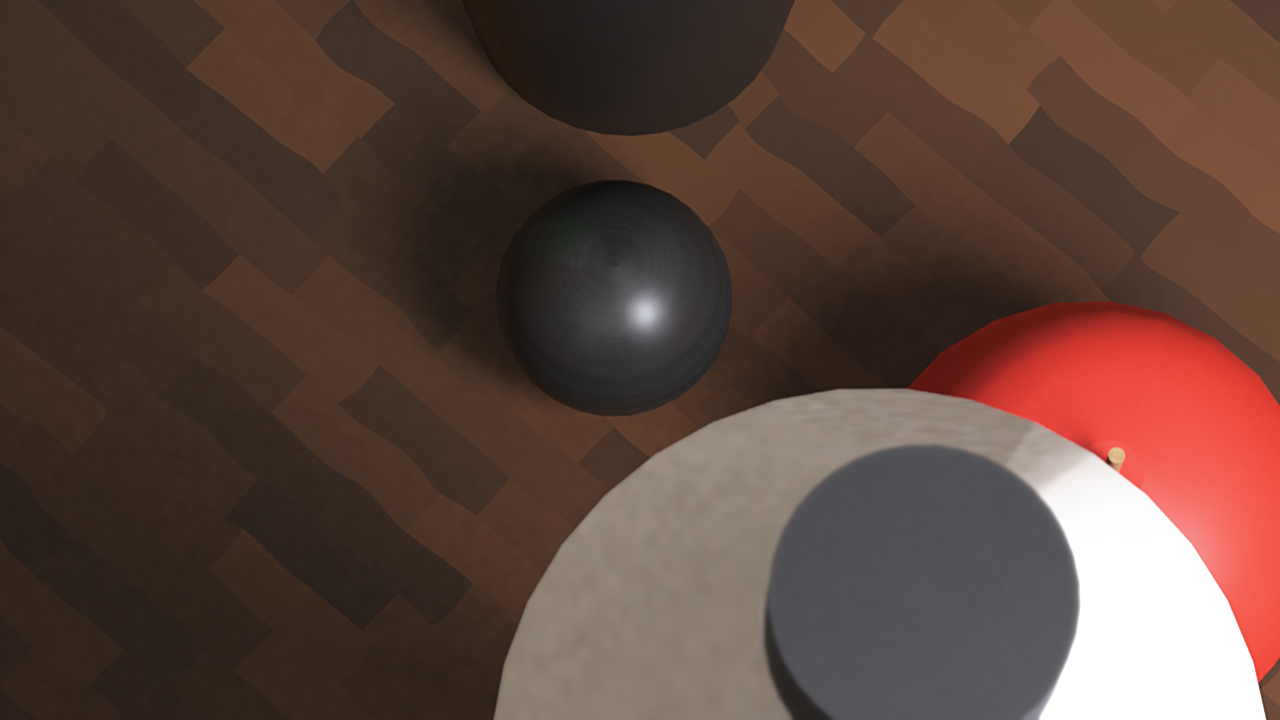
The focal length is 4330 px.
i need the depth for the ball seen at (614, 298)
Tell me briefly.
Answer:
About 708 millimetres from the camera.
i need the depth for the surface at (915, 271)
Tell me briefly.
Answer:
About 750 millimetres from the camera.
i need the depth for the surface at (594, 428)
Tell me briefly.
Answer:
About 742 millimetres from the camera.
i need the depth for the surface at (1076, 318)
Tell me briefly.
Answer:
About 688 millimetres from the camera.
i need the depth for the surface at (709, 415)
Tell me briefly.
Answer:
About 742 millimetres from the camera.
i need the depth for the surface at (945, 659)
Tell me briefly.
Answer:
About 412 millimetres from the camera.
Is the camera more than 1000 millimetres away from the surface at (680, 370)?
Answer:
no
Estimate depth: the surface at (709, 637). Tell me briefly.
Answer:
Estimated at 447 millimetres.
